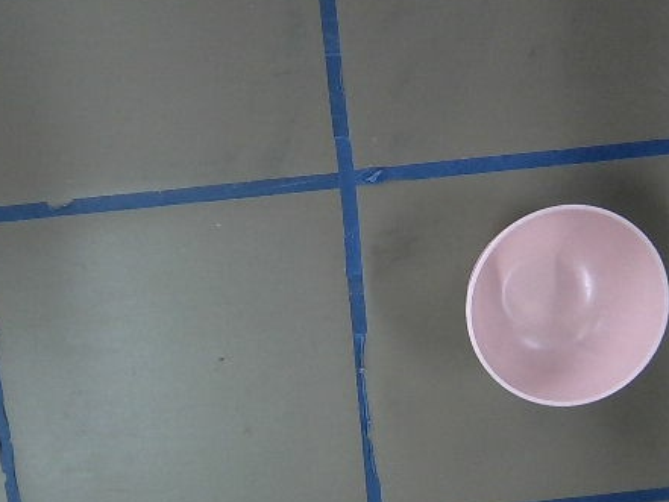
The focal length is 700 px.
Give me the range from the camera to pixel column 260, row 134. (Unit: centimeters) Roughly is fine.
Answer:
The estimated depth of pixel column 260, row 134 from the camera is 44 centimeters.
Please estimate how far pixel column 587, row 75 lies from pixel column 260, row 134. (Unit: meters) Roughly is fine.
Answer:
Pixel column 587, row 75 and pixel column 260, row 134 are 0.21 meters apart.
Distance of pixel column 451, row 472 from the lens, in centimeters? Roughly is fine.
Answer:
The range from the camera to pixel column 451, row 472 is 47 centimeters.
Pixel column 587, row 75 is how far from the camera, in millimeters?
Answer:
Seen from the camera, pixel column 587, row 75 lies at a depth of 443 millimeters.
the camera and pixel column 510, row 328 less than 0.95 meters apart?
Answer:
Yes
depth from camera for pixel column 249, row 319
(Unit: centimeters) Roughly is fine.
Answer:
From the lens, pixel column 249, row 319 is about 46 centimeters away.
